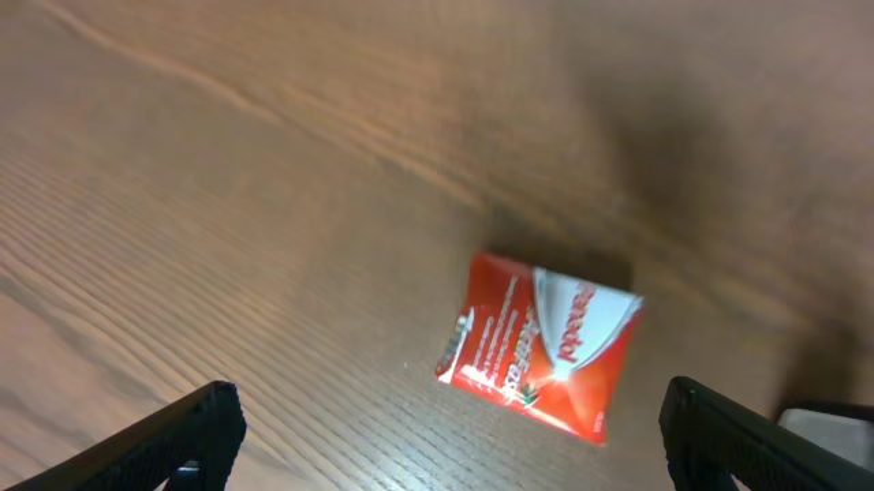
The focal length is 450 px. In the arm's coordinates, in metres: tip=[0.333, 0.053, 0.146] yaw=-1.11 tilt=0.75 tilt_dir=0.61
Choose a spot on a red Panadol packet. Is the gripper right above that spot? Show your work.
Red Panadol packet: pixel (536, 349)
Where the gripper would land: (471, 388)
Error right in the picture ≈ 0.031 m
Error up in the picture ≈ 0.017 m
Picture right, in the arm's axes = (cos(yaw), sin(yaw)) = (cos(-1.11), sin(-1.11)) = (0.445, -0.896)
Picture up, in the arm's axes = (-sin(yaw), cos(yaw)) = (0.896, 0.445)
Move = error right · picture right + error up · picture up = 0.031 · (0.445, -0.896) + 0.017 · (0.896, 0.445) = (0.029, -0.020) m
Target = tip + move = (0.333, 0.053) + (0.029, -0.020) = (0.362, 0.033) m
Length of the move = √(0.029² + (-0.020)²) = 0.035 m
Lined up (within 0.02 m)? 0.035 ≥ 0.02, so no
